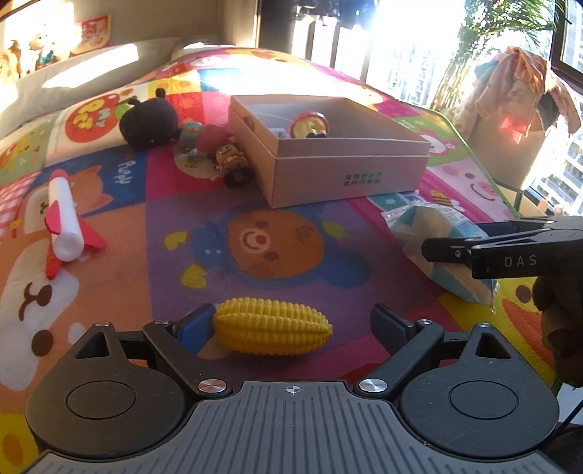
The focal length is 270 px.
how long the yellow toy corn is?
[1] 3.2 cm [2] 0.9 cm [3] 6.1 cm [4] 1.7 cm
=> [3] 6.1 cm
Which one is closer up, the little toy car or the yellow toy corn?
[1] the little toy car [2] the yellow toy corn
=> [2] the yellow toy corn
What is the depth value of the blue packet?
[1] 41.8 cm [2] 19.2 cm [3] 8.8 cm
=> [2] 19.2 cm
Compute the norm of the vector from the little toy car near column 233, row 166 to the play mat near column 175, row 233.
[1] 9.6 cm [2] 20.5 cm
=> [1] 9.6 cm
